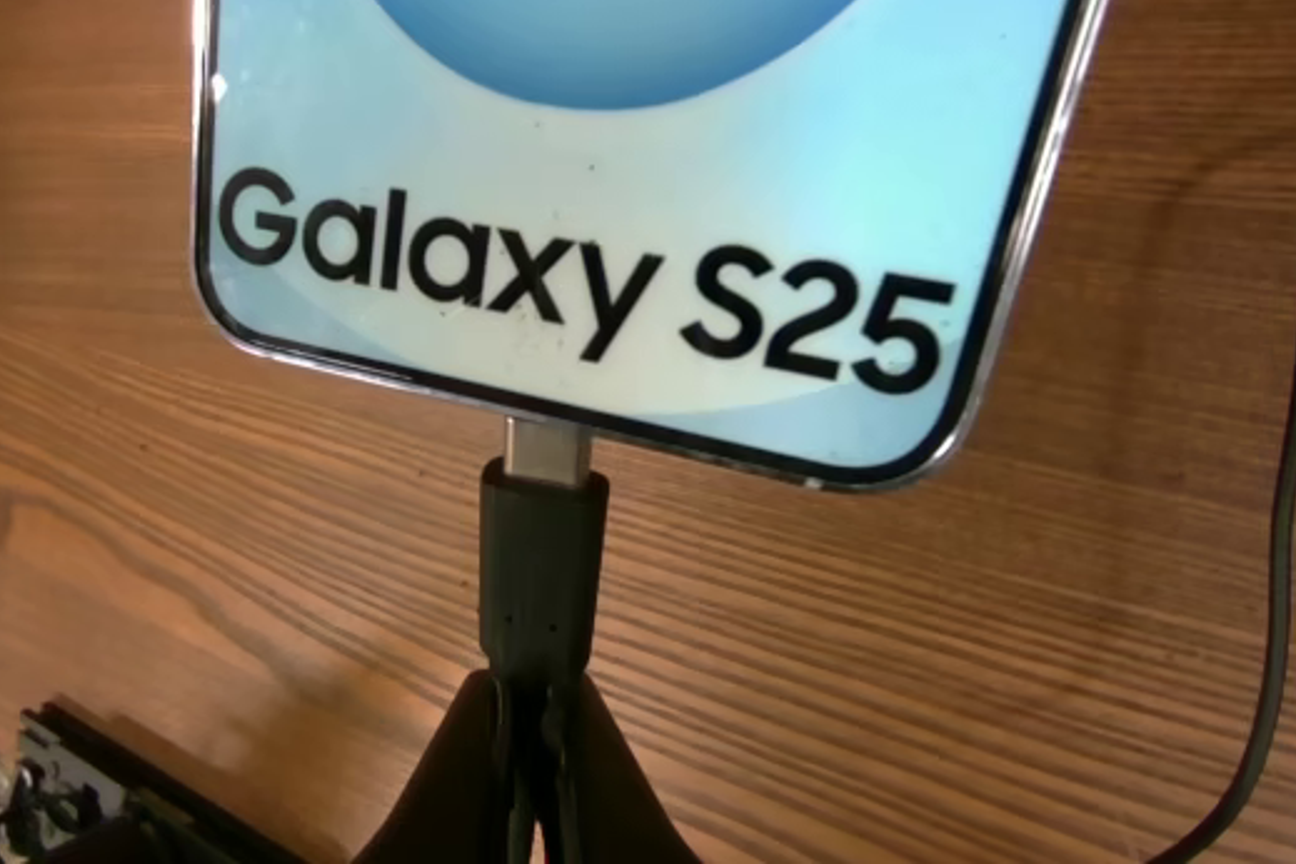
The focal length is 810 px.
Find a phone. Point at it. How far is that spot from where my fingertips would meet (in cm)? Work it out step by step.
Where the fingertips would meet: at (529, 710), depth ≈ 9.5 cm
Phone: at (615, 198), depth ≈ 6.6 cm
Forward = object depth − fingertip depth = 6.6 − 9.5 = -2.9 cm
Right of the fingertips ≈ 0.7 cm
Down from the fingertips ≈ -5.2 cm
Distance = √(forward² + right² + down²) = √((-2.9)² + 0.7² + (-5.2)²) = 6.0 cm
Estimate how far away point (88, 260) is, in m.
0.493
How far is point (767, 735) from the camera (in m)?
0.295
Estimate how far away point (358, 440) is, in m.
0.389
